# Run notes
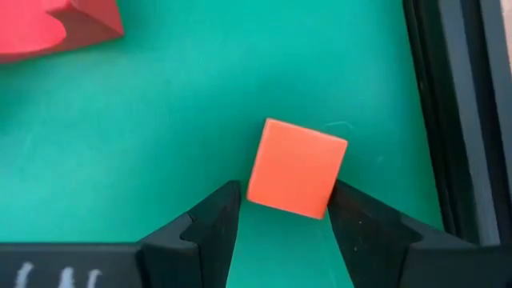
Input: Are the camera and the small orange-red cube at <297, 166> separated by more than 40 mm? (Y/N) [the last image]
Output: Y.
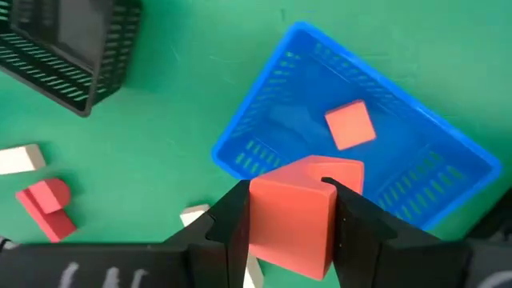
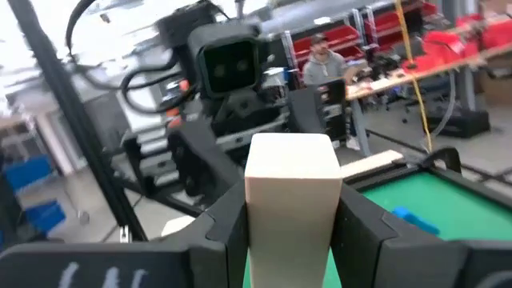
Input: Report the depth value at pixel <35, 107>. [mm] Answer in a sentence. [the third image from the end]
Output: The depth at pixel <35, 107> is 96 mm.
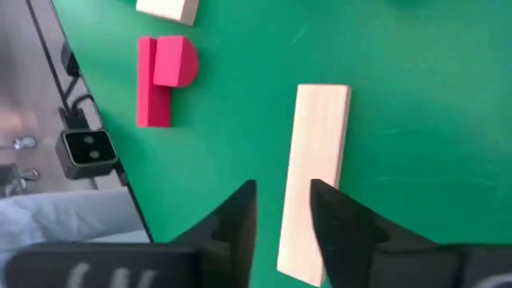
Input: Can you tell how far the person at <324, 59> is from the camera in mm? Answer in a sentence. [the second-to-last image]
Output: In camera coordinates, the person at <324, 59> has a depth of 2936 mm.
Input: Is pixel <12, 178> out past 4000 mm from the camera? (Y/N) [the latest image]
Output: N.
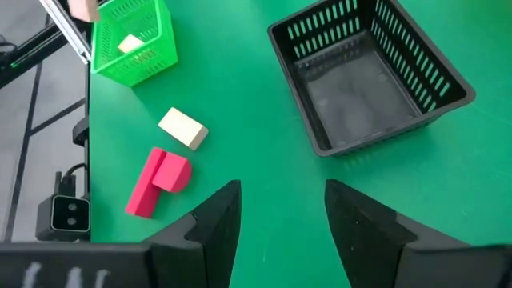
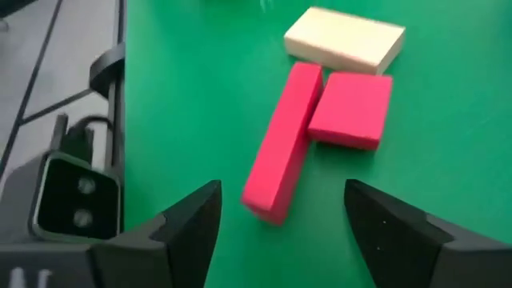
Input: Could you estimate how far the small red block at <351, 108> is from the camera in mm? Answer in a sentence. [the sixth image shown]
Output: The camera is separated from the small red block at <351, 108> by 117 mm.
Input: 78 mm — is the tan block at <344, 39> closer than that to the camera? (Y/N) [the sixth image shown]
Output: N.
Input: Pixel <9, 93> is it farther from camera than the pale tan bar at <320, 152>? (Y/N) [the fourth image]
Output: Y.
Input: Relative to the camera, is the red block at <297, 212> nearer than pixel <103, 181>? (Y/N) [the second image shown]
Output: Y.
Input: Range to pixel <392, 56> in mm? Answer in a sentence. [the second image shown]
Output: Looking through the camera, pixel <392, 56> is about 197 mm away.
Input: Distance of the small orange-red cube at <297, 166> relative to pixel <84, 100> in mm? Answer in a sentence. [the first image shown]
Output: The distance from pixel <84, 100> to the small orange-red cube at <297, 166> is 82 mm.
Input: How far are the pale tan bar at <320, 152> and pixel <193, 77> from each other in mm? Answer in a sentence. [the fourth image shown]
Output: The real-world distance between the pale tan bar at <320, 152> and pixel <193, 77> is approximately 123 mm.
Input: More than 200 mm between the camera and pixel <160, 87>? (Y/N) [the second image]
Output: Y.
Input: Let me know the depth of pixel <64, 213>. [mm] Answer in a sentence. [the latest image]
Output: The distance from the camera to pixel <64, 213> is 119 mm.
